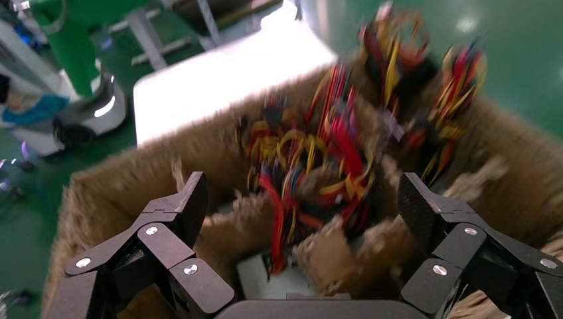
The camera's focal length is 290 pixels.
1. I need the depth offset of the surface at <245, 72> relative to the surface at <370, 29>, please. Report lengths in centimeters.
That's about 49.6cm.
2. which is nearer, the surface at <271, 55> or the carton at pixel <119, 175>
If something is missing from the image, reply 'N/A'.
That would be the carton at pixel <119, 175>.
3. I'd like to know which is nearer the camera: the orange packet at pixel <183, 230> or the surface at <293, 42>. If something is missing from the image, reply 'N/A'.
N/A
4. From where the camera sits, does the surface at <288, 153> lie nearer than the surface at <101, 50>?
Yes
